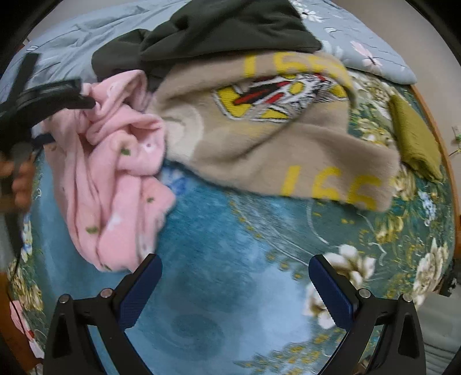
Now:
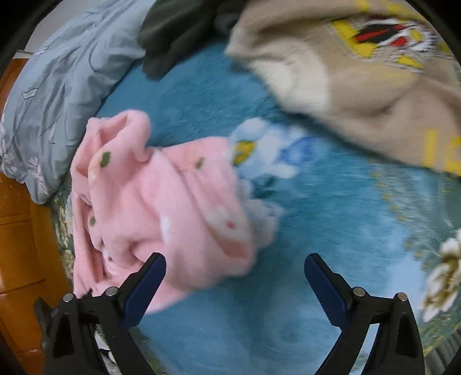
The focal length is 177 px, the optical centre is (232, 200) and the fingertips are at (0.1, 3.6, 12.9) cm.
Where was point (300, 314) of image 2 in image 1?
[186, 311]
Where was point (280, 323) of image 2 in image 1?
[171, 318]
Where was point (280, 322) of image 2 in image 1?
[171, 317]
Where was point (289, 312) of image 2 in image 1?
[176, 307]
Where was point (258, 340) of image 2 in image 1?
[158, 334]
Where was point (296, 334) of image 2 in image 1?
[187, 329]
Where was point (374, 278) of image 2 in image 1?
[238, 282]
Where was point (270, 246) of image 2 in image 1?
[153, 252]
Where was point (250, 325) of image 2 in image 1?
[149, 318]
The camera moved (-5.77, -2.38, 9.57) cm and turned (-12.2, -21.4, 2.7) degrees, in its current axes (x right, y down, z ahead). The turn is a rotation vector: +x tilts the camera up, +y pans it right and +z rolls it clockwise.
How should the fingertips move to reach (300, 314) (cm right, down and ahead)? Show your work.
Same point in image 1: (186, 311)
Lens distortion: too large to triangulate
Estimated depth ≈ 16.9 cm
Right of the camera ≈ 8.2 cm
Down from the camera ≈ 13.7 cm
Offset = (right, down, depth) - fingertips = (8.2, 13.7, 16.9) - (0.1, 3.6, 12.9) = (8.1, 10.1, 4.0) cm
Between the fingers? no
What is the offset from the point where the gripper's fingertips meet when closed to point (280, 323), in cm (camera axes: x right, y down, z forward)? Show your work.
Same point in image 1: (171, 318)
Lens distortion: large, but it mostly cancels out here
Without the rotation = (171, 318) rotated by (12.2, 21.4, -2.7) degrees = (246, 266)
Shift in y = 266 - 323 = -57 px
Pixels from centre = 266 - 200 = 66 px
Depth = (focal length × move down - pixels from centre × move ahead) / shift = (177 × (-2.38) - 66 × 9.57) / (-57) = (-421.26 - 631.62) / (-57) = -1052.88 / (-57) = 18.5 cm
Right of the camera ≈ 6.2 cm
Down from the camera ≈ 16.3 cm
Offset = (right, down, depth) - fingertips = (6.2, 16.3, 18.5) - (0.1, 3.6, 12.9) = (6.1, 12.7, 5.6) cm
Between the fingers? no
